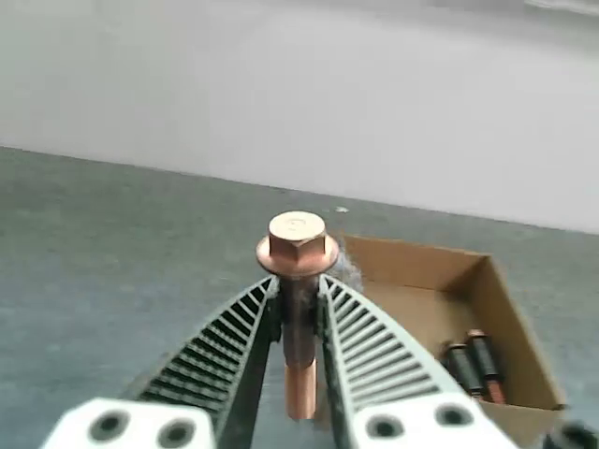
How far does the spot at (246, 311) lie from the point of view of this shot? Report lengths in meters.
0.11 m
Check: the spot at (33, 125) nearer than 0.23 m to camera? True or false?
false
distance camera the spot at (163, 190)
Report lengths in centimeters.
49 cm
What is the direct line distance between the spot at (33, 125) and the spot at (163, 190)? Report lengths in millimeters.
178 mm
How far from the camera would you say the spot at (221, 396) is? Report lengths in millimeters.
87 mm
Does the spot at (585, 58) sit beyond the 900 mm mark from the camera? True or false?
false
